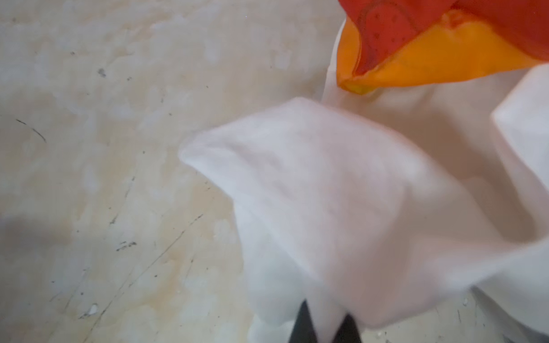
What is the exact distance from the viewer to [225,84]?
254 mm

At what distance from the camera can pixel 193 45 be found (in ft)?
0.90

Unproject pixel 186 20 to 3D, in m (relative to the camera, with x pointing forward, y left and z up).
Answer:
(0.285, 0.077, 0.129)

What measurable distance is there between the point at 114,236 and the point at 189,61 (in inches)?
5.62

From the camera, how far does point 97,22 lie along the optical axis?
321 millimetres

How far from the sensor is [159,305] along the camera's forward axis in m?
0.23

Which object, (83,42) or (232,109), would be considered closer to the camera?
(232,109)

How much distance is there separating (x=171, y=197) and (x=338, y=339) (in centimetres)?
19.5

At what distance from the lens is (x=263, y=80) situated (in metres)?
0.24

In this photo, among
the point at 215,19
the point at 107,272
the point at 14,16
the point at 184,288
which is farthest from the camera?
the point at 14,16

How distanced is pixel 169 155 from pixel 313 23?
0.499ft

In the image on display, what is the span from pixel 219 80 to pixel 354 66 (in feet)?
0.48

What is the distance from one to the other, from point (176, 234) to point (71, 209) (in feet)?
0.32

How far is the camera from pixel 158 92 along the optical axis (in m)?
0.28

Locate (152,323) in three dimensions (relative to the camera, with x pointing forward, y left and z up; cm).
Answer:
(23.0, 7.9, -9.5)

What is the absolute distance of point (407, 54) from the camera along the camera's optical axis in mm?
124

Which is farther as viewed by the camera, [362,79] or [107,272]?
[107,272]

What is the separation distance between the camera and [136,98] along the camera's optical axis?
28.2 cm

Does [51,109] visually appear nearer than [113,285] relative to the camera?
No

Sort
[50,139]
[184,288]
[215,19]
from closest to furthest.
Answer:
[184,288]
[215,19]
[50,139]

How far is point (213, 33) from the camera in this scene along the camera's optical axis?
10.65 inches

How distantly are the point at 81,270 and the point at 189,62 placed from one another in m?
0.17

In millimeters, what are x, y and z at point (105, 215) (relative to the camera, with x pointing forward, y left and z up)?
(264, 126, -30)
